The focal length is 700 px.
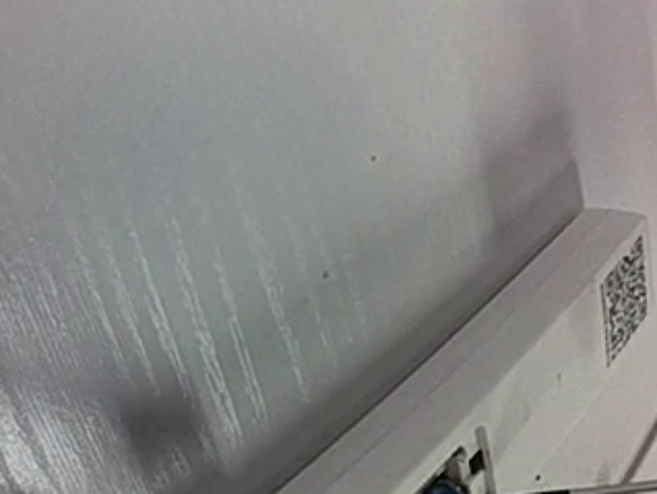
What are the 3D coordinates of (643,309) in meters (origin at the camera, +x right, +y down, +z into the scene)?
(0.089, 0.017, 0.186)

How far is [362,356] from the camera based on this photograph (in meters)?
0.137

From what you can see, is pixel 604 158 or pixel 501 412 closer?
pixel 501 412

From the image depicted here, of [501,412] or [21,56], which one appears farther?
[501,412]

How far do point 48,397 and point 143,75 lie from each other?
4.9 centimetres

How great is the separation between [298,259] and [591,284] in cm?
7.7

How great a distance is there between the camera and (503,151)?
0.163 meters

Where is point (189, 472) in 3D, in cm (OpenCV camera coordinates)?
(-2.3, 3.7, 11.1)

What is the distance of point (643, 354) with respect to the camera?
0.805ft

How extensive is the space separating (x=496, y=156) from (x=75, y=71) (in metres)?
0.103

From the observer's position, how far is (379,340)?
0.459 feet

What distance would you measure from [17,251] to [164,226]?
0.023 m

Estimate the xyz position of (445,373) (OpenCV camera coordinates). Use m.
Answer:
(0.024, 0.026, 0.142)

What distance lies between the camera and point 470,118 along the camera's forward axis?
15.3cm

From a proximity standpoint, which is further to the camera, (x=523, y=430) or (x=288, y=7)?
(x=523, y=430)

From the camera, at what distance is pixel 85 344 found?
0.317 feet

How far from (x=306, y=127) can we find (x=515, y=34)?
7.2 cm

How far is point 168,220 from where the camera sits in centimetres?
10.4

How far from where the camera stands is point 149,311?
0.104m

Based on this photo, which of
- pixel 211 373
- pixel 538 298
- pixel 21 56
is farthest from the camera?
pixel 538 298

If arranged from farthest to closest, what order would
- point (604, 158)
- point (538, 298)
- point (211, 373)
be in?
point (604, 158) → point (538, 298) → point (211, 373)

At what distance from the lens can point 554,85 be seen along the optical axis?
178mm

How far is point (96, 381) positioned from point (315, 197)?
5.0 cm
